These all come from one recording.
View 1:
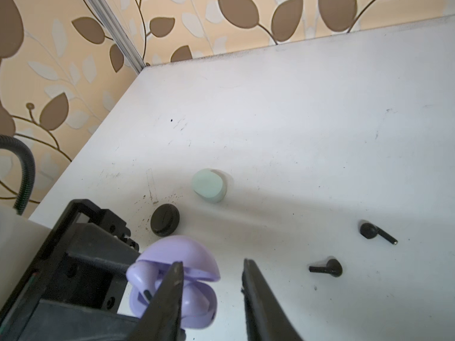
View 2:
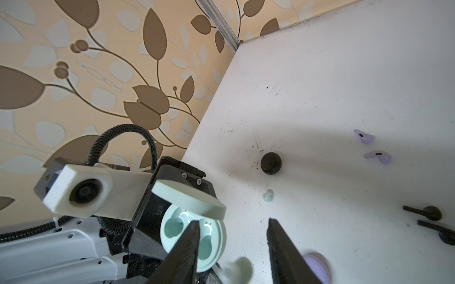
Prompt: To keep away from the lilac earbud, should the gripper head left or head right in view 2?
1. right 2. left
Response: 2

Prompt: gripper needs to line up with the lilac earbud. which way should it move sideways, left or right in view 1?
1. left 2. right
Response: 1

